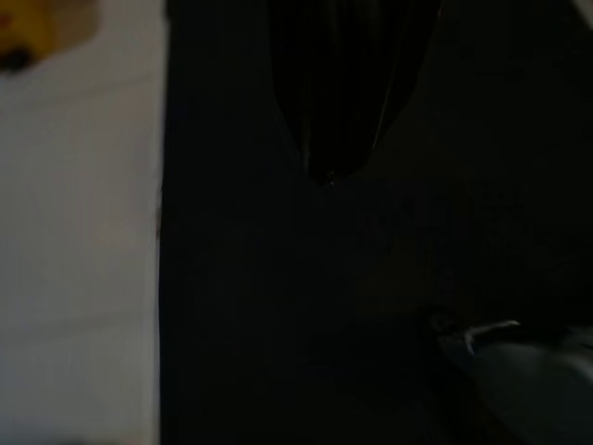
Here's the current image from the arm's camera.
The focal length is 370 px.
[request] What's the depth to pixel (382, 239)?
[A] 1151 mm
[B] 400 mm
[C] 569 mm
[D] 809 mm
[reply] [D]
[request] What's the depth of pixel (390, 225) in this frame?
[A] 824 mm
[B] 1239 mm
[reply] [A]
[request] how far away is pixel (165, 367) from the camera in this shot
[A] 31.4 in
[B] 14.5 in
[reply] [A]
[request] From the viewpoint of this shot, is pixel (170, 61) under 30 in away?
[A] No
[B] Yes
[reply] [A]
